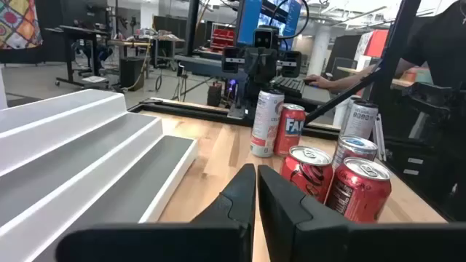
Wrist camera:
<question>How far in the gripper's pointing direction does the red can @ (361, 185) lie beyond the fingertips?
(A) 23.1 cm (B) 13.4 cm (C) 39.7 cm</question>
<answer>B</answer>
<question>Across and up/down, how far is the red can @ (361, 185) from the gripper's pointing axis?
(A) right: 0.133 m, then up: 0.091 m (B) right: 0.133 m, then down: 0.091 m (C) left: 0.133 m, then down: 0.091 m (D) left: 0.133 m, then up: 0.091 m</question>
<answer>B</answer>
